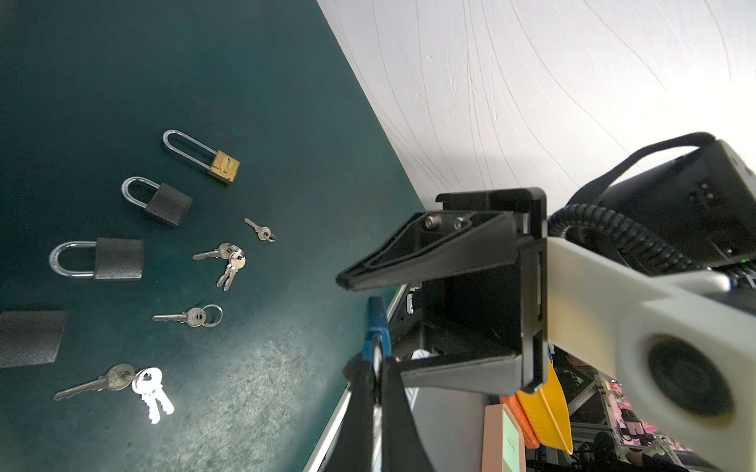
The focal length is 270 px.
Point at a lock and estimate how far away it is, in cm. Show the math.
Position in the image: (119, 254)
Endpoints: (94, 279), (97, 237)
Apparent size = √((97 − 94)² + (279 − 237)²) = 42 px
True size ≈ 3.0 cm
Depth = focal length × true size / apparent size = 270 × 3.0 / 42 = 19.3 cm
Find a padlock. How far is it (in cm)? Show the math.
Position in the image: (169, 203)
Endpoints: (146, 212), (162, 183)
Apparent size = √((162 − 146)² + (212 − 183)²) = 33 px
True size ≈ 2.9 cm
Depth = focal length × true size / apparent size = 270 × 2.9 / 33 = 23.7 cm
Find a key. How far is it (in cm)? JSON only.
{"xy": [119, 376], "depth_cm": 20.0}
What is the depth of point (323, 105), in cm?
49.8
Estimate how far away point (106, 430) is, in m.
0.188
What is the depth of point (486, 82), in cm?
57.7
